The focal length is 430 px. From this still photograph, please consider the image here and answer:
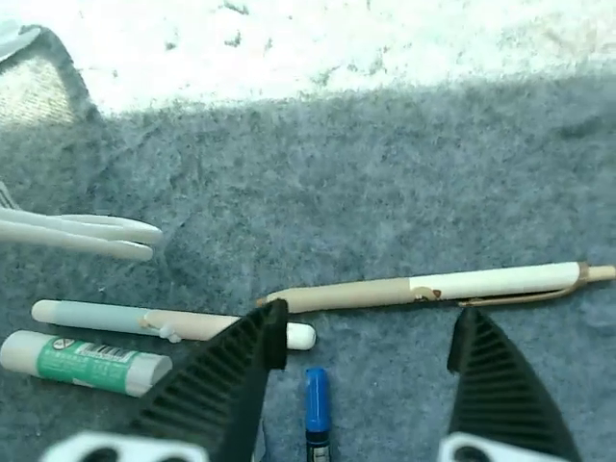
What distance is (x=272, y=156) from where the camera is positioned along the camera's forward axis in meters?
0.199

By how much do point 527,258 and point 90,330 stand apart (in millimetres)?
206

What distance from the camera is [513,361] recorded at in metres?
0.098

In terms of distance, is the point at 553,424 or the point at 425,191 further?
the point at 425,191

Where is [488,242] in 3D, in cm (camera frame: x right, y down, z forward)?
(7.0, 0.4, 18.0)

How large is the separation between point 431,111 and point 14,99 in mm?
213

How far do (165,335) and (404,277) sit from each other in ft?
0.367

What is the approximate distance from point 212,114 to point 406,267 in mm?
115

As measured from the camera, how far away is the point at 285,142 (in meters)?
0.198

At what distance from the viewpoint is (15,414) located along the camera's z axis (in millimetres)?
225

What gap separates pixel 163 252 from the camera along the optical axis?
210 millimetres

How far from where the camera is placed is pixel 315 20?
198 millimetres

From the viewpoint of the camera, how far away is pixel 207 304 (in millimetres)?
204

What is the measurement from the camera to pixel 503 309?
0.587 ft

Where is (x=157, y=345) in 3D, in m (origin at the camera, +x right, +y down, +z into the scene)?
(-0.078, 0.055, 0.210)

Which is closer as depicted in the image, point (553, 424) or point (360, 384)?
point (553, 424)

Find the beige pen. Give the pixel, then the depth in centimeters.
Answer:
[433,287], 17.6 centimeters
